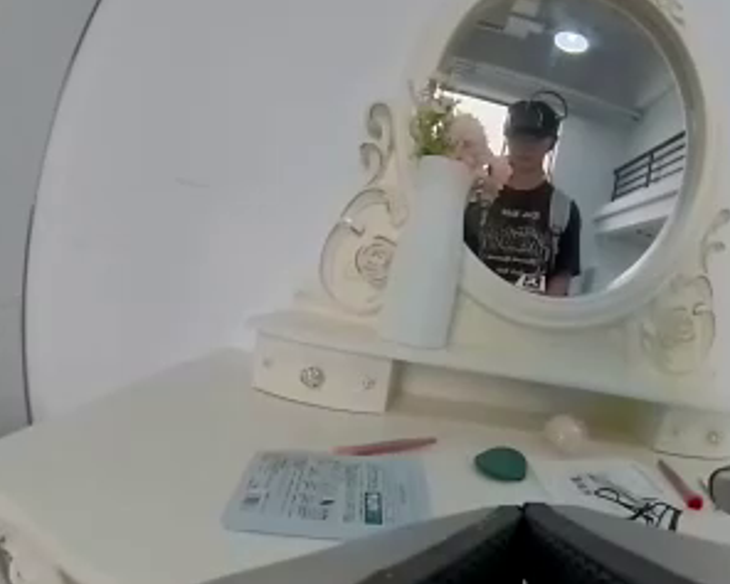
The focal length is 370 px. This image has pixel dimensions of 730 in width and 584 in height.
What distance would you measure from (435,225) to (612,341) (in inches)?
13.21

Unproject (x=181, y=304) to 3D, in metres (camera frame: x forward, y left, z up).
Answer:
(0.657, 0.311, -0.016)

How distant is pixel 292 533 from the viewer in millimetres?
233

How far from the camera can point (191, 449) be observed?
0.33 metres

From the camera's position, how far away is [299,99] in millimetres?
591

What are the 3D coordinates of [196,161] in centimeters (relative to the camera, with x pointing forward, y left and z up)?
(64.4, 28.9, 21.4)

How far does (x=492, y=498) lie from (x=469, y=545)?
25.2 centimetres

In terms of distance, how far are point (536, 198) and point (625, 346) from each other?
0.28m

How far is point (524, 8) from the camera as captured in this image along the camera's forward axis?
523 mm

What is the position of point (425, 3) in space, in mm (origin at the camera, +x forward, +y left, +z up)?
(534, -58, 464)

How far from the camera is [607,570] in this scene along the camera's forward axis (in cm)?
5.2

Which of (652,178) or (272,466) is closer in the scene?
(272,466)

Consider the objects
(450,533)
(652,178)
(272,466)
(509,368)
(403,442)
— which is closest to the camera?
(450,533)

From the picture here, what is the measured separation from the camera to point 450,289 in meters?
0.47

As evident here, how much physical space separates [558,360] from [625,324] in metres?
0.13

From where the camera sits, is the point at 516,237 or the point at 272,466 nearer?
the point at 272,466

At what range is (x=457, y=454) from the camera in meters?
0.36

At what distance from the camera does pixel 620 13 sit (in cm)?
48.2

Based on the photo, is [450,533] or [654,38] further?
[654,38]

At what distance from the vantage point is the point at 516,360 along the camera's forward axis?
1.607 ft

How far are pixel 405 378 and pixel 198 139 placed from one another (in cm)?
52.0

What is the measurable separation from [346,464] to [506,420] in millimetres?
253

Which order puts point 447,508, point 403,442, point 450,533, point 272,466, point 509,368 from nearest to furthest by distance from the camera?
point 450,533
point 447,508
point 272,466
point 403,442
point 509,368
